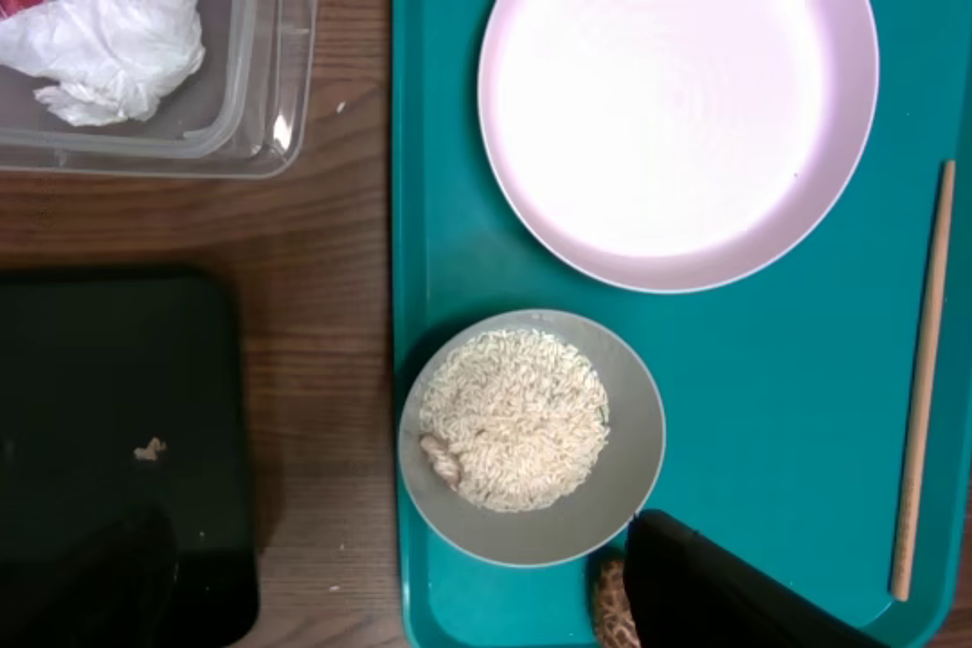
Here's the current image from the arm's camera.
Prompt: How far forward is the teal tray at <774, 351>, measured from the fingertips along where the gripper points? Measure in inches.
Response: 7.9

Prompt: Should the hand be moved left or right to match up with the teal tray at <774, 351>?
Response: right

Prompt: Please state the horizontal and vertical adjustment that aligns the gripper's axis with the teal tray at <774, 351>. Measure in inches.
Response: right 7.8; down 3.0

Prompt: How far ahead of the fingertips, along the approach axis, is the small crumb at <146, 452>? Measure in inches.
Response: 6.6

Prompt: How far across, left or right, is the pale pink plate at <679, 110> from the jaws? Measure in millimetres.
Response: right 136

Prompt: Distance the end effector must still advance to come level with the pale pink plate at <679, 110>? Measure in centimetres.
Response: 23.2

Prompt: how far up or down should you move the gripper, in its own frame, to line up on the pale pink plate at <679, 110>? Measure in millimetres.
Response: up 42

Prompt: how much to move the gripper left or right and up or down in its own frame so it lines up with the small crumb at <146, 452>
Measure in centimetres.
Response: left 13.1; down 11.8

